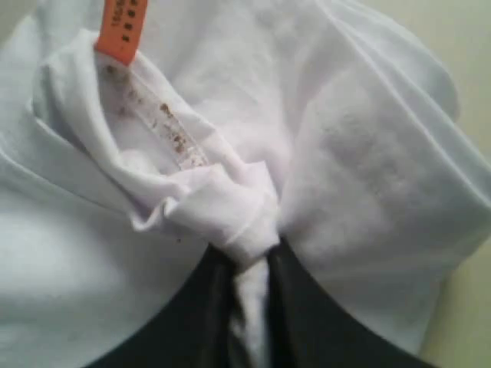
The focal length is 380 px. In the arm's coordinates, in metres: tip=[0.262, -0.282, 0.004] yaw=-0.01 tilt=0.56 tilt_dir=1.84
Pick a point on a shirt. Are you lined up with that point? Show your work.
Shirt: at (230, 206)
Spot straight below the gripper: (249, 267)
Gap right in the image ≈ -0.003 m
Gap up in the image ≈ 0.018 m
Image right, in the arm's axes = (cos(yaw), sin(yaw)) = (cos(-0.01), sin(-0.01)) = (1.000, -0.010)
Image up, in the arm's axes = (-sin(yaw), cos(yaw)) = (0.010, 1.000)
Move = gap right * image right + gap up * image up = -0.003 * (1.000, -0.010) + 0.018 * (0.010, 1.000) = (-0.003, 0.018) m
Target = tip + move = (0.262, -0.282) + (-0.003, 0.018) = (0.259, -0.264) m
Distance to move = sqrt((-0.003)^2 + 0.018^2) = 0.018 m
Lined up (within 0.02 m)? 0.018 < 0.02, so yes
